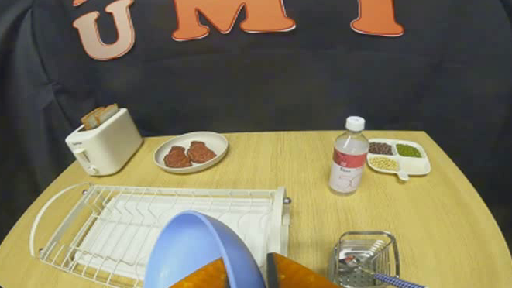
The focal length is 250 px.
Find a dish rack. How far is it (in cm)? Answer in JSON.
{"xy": [98, 247], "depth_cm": 41.2}
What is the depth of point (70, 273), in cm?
36.3
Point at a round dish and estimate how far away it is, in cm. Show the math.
Position in the image: (211, 138)
Endpoints: (155, 161), (227, 143)
Size in the image = sqrt((227 - 155)^2 + (161 - 143)^2) = 74 px
Physical size: about 19.7 cm
Depth = focal length * physical size / size in the image = 250 * 19.7 / 74 = 66.6 cm
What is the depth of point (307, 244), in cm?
39.6
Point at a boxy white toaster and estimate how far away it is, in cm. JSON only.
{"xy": [104, 146], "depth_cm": 55.4}
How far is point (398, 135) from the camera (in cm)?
62.1
